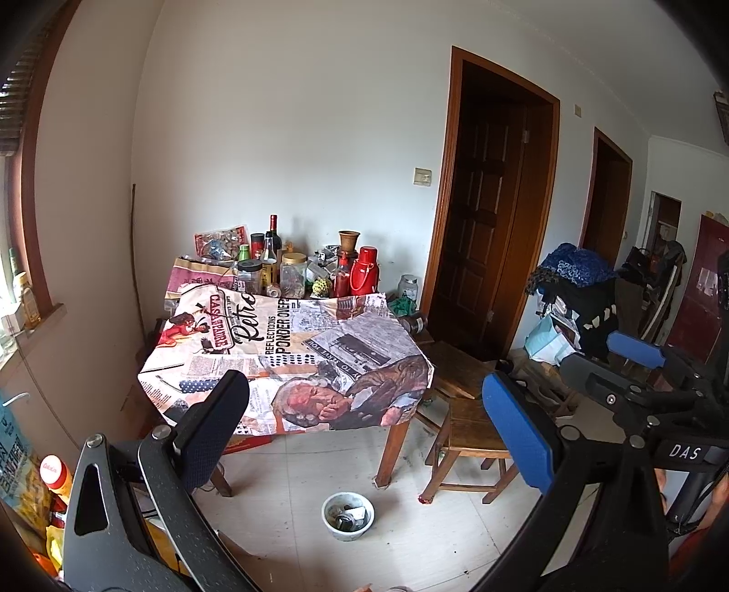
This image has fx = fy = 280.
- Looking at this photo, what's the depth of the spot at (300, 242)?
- Approximately 128cm.
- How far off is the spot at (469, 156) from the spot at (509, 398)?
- Looks like 238cm.
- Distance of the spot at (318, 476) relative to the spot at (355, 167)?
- 141cm
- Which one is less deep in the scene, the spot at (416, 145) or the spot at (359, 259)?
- The nearer one is the spot at (359, 259).
